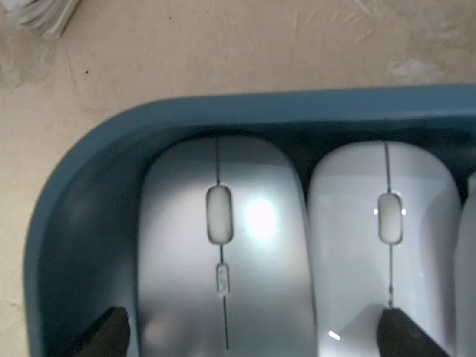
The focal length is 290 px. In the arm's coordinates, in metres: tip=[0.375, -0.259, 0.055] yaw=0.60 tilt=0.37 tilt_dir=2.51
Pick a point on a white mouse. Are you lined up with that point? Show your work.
White mouse: at (384, 206)
Spot straight below the gripper: (267, 268)
Gap right in the image: about 0.040 m
Gap up in the image: about 0.036 m
Image right, in the arm's axes = (cos(yaw), sin(yaw)) = (cos(0.60), sin(0.60)) = (0.825, 0.565)
Image up, in the arm's axes = (-sin(yaw), cos(yaw)) = (-0.565, 0.825)
Move = gap right * image right + gap up * image up = 0.040 * (0.825, 0.565) + 0.036 * (-0.565, 0.825) = (0.013, 0.052) m
Target = tip + move = (0.375, -0.259) + (0.013, 0.052) = (0.388, -0.207) m
Length of the move = sqrt(0.013^2 + 0.052^2) = 0.054 m
Lined up (within 0.02 m)? 0.054 >= 0.02, so no
